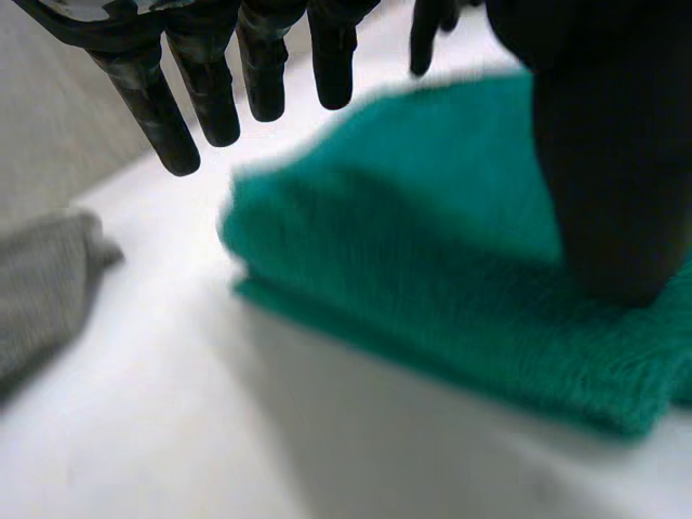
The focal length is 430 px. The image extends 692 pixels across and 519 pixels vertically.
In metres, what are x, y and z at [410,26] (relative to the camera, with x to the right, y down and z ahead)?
(0.090, -0.339, 0.603)

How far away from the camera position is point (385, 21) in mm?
722

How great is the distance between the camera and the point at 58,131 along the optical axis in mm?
564

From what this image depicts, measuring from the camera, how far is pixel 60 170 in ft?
1.894

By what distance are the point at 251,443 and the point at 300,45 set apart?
2.371ft

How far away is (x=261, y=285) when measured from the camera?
9.13 inches

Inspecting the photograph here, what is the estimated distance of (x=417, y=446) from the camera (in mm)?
144

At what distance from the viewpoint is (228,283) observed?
9.99 inches

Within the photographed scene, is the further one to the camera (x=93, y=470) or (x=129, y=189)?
(x=129, y=189)

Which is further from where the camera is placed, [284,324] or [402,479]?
[284,324]

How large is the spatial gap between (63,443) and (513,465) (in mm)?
198

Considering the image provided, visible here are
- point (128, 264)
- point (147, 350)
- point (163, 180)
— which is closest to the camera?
point (147, 350)

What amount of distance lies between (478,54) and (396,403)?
358mm

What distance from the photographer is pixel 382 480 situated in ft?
0.453

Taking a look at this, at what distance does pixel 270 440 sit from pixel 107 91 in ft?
1.978

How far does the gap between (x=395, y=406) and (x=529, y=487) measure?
5.0cm

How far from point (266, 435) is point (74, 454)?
99mm

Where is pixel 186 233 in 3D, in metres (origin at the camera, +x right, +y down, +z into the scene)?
(-0.126, -0.024, 0.331)

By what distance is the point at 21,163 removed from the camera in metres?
0.550

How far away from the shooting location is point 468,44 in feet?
1.402

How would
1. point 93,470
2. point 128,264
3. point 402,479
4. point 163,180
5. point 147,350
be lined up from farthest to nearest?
point 163,180
point 128,264
point 147,350
point 93,470
point 402,479

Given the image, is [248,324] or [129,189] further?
[129,189]

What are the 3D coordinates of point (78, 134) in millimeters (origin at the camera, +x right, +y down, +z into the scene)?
(-369, -177, 578)
